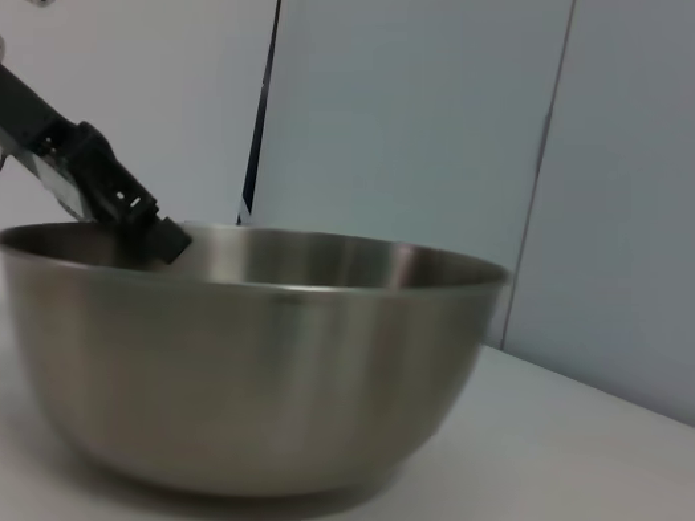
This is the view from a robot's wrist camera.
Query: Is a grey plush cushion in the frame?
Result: no
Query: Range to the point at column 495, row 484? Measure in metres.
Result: 0.392 m
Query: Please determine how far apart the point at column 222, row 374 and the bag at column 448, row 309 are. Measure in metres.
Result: I don't see the bag anywhere in the frame.
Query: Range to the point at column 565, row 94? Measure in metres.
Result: 0.652 m
